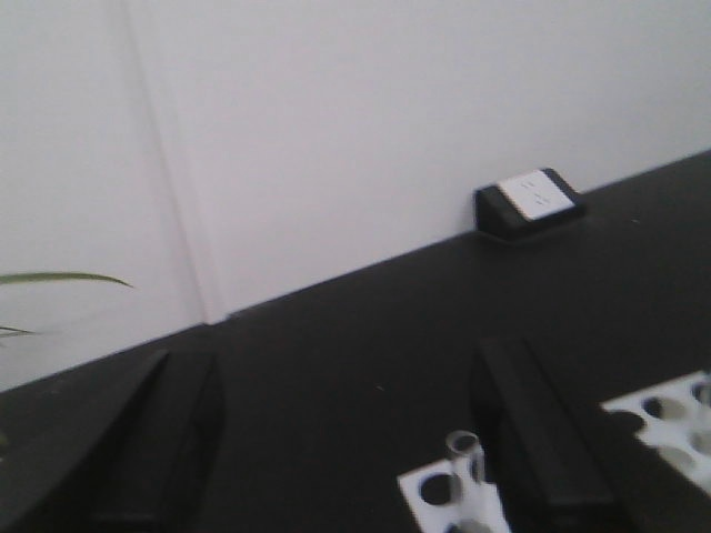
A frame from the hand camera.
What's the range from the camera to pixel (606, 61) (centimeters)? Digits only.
91.3
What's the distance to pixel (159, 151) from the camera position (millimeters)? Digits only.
657
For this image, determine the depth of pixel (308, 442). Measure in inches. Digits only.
19.4
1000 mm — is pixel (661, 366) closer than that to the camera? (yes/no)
Yes
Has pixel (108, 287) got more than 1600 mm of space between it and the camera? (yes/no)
No
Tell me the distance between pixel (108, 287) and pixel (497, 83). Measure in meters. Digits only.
0.622
